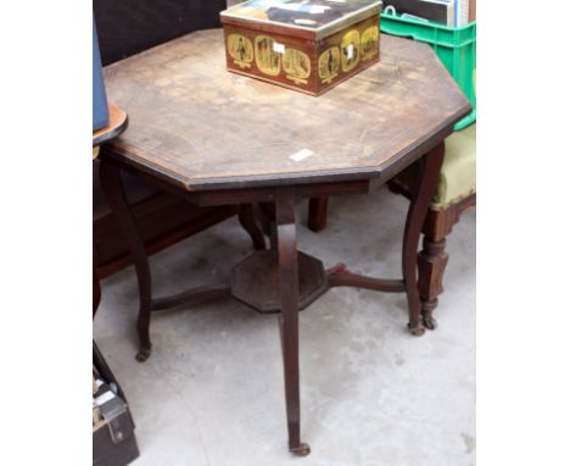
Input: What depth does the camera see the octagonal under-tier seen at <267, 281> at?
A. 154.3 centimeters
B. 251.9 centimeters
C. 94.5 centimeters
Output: B
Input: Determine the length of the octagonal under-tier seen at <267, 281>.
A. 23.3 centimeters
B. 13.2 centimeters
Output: A
